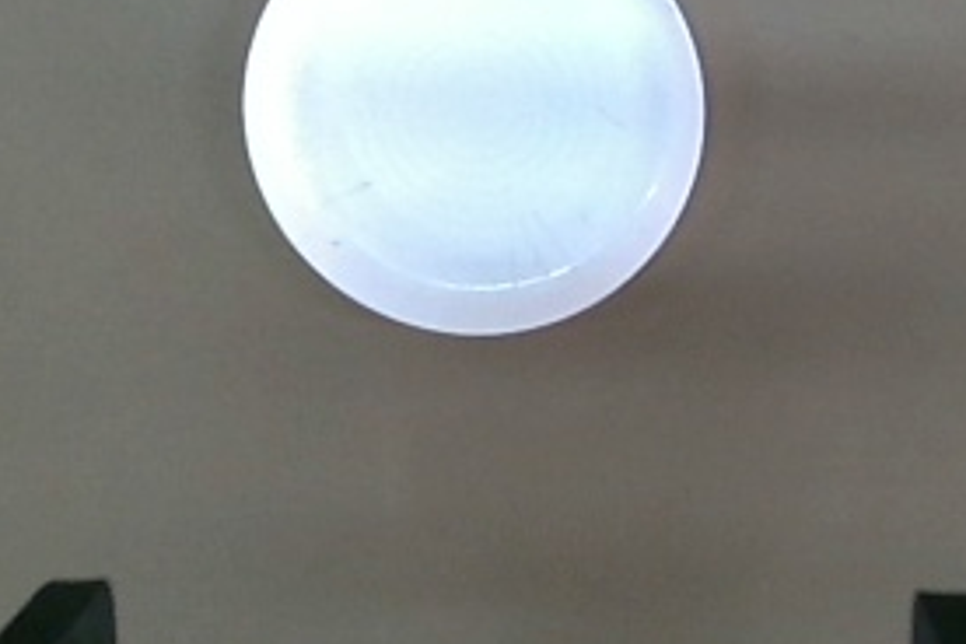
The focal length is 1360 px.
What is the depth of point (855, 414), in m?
0.58
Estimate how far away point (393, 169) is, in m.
0.56
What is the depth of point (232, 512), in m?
0.60
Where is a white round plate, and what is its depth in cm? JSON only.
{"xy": [477, 99], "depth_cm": 55.8}
